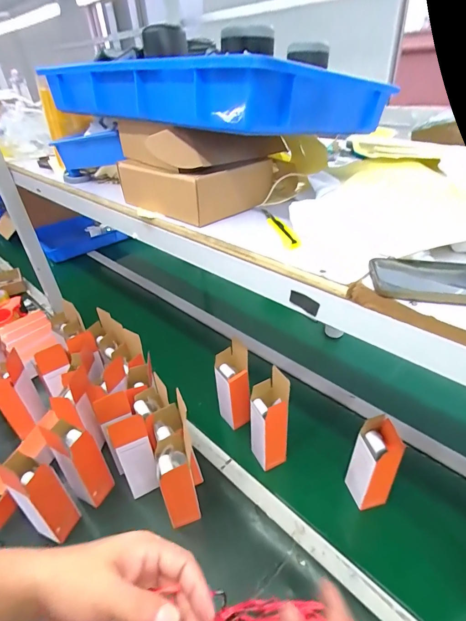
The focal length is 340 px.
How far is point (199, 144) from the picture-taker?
0.484 meters

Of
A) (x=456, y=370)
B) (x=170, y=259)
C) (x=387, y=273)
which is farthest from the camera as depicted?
(x=170, y=259)

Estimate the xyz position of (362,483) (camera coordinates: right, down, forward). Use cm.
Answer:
(24.5, 32.7, 65.2)

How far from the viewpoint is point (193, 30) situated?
97.0 cm

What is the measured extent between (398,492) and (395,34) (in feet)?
7.755

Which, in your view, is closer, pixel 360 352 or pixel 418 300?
pixel 418 300

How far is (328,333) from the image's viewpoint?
3.681ft

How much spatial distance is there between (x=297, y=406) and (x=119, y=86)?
0.735m

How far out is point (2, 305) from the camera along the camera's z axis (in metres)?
1.298

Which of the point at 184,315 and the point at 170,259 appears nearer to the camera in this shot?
the point at 184,315

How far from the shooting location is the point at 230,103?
380mm

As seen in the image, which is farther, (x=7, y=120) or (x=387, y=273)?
(x=7, y=120)

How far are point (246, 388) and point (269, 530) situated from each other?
0.280 m

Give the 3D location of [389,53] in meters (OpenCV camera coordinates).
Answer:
(0.927, -1.524, 2.042)

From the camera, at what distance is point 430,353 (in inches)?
12.95

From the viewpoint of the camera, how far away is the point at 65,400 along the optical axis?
2.373 feet

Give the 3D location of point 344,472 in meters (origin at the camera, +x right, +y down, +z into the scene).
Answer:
(0.239, 0.347, 0.741)

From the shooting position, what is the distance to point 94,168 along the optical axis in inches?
29.10

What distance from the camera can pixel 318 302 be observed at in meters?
0.387

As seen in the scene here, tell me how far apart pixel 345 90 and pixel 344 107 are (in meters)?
0.026

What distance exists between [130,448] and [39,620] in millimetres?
379

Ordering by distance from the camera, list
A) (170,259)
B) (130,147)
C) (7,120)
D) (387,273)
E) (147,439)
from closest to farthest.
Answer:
(387,273)
(130,147)
(147,439)
(7,120)
(170,259)

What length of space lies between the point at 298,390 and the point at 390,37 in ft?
7.074
